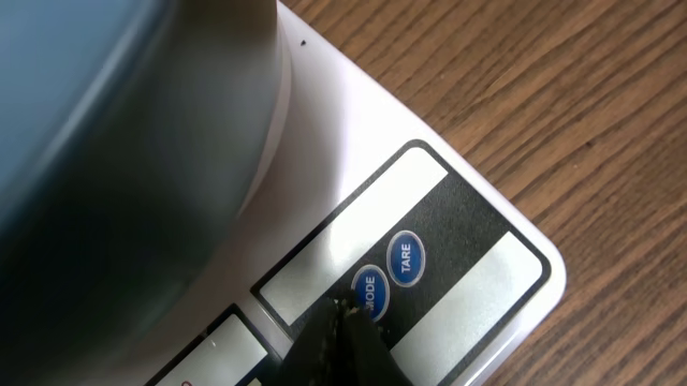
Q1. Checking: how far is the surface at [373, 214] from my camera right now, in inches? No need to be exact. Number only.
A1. 4

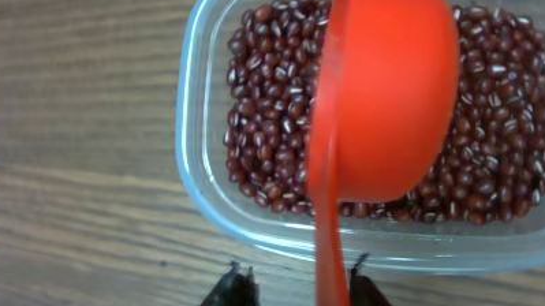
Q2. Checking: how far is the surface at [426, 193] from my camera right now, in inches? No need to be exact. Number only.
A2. 7

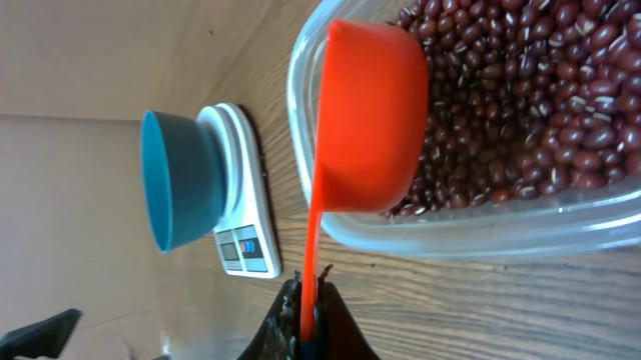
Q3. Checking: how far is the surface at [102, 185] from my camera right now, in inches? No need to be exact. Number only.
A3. 40

